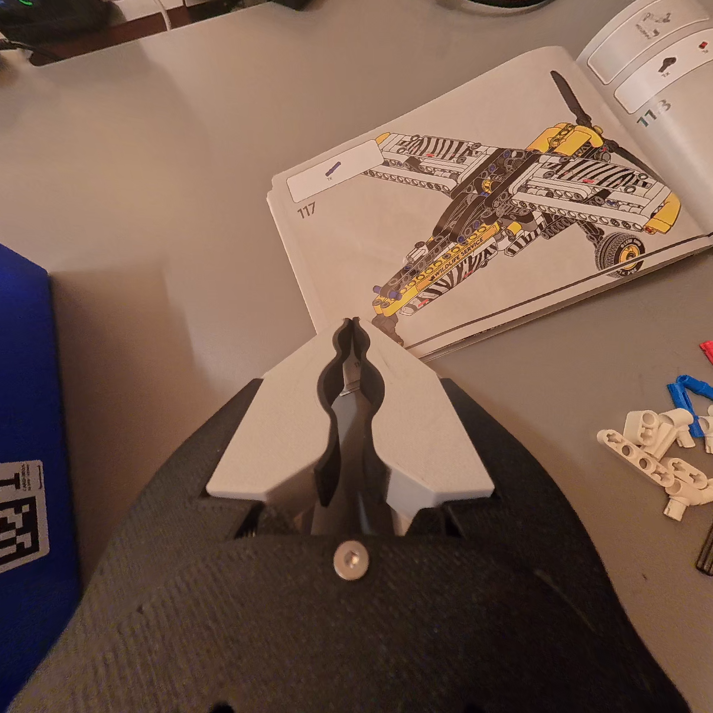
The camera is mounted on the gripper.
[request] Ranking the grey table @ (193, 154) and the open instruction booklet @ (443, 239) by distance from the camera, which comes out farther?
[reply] grey table
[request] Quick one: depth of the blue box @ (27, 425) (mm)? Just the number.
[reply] 135
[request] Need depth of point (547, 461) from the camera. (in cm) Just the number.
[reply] 13.5
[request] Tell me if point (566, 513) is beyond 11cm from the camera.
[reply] no
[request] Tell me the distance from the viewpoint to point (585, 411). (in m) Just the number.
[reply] 0.139
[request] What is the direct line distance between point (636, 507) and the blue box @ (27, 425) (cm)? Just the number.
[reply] 27.1
